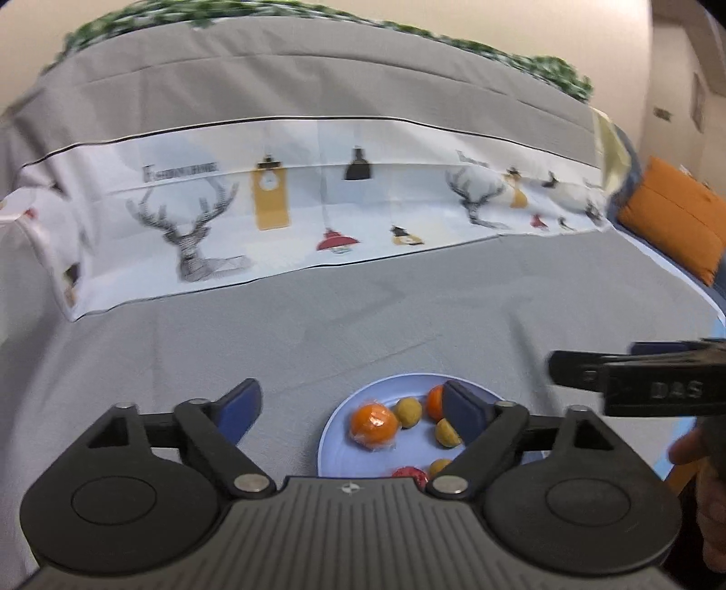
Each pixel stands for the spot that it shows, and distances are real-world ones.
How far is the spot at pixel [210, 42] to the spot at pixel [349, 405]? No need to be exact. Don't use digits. sixty centimetres
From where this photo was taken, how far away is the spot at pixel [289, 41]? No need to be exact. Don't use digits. forty-seven centimetres
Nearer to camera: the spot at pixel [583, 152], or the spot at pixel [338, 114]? the spot at pixel [338, 114]
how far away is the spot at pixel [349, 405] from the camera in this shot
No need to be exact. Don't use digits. twenty-nine centimetres
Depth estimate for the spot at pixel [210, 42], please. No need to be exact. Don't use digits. forty-one centimetres
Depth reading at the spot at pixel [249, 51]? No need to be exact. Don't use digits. forty-five centimetres
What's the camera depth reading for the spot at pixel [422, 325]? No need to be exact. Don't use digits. forty-four centimetres
